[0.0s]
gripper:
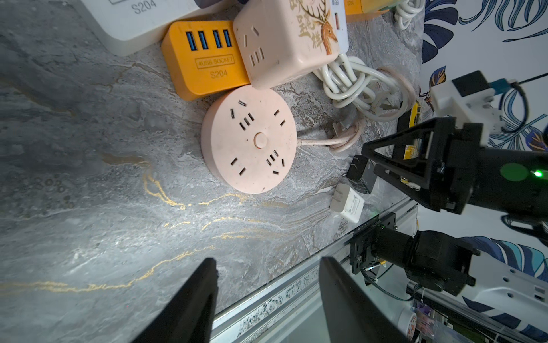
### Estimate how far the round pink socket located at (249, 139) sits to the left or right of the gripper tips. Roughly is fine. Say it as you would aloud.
Two centimetres to the left.

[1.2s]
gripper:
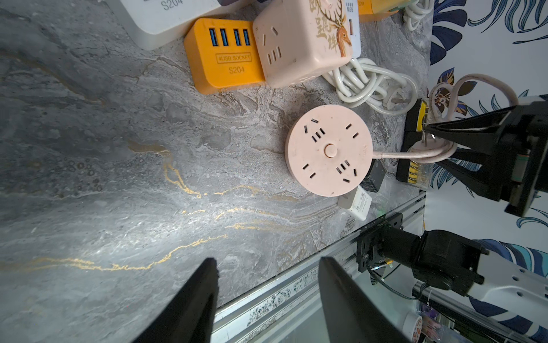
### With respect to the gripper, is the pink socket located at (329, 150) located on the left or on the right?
Right.

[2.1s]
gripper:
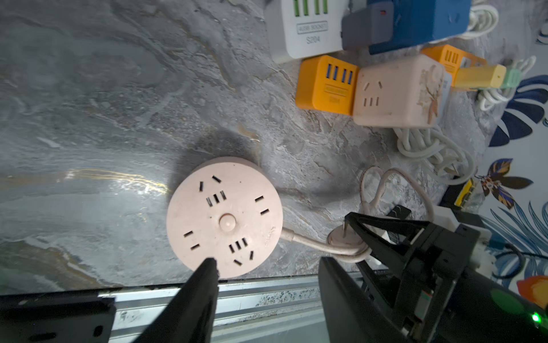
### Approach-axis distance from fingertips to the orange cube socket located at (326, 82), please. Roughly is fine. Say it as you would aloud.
Fourteen centimetres.

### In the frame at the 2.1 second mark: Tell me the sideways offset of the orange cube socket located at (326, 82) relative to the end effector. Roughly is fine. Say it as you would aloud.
Six centimetres to the right.

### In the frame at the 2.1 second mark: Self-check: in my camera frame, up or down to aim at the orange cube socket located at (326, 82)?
Up.

